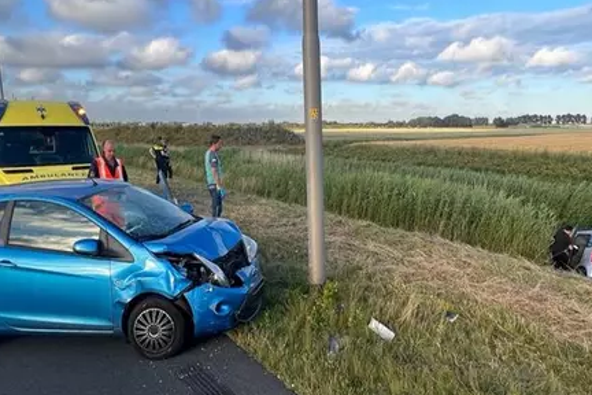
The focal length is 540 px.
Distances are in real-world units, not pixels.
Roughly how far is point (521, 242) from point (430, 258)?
3.73m

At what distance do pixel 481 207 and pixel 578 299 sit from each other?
594 cm

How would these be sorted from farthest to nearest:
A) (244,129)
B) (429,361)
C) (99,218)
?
(244,129) > (99,218) > (429,361)

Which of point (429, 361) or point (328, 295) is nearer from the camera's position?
point (429, 361)

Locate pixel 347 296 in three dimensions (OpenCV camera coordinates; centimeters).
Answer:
(57, 107, 584)

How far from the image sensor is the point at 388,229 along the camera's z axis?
11.2 m

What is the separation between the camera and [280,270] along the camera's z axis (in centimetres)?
721

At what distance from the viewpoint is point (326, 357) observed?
4439 millimetres

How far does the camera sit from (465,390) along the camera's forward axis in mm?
3630

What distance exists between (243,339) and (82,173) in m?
6.45

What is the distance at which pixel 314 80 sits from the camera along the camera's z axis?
5.76 meters

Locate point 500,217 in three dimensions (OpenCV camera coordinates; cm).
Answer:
(434, 43, 1103)

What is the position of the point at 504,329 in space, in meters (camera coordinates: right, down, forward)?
(1.95, 1.24, 4.86)

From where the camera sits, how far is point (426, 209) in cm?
1272

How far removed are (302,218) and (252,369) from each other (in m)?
8.02

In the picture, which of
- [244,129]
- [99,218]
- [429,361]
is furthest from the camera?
[244,129]

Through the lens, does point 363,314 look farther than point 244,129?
No

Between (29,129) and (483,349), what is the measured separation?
30.0 feet

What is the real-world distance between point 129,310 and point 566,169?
105 feet

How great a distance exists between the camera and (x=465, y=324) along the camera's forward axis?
5106 millimetres

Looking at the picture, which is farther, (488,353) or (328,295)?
(328,295)

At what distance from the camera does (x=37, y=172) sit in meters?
9.96

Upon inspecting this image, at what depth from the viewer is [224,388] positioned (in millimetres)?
4198
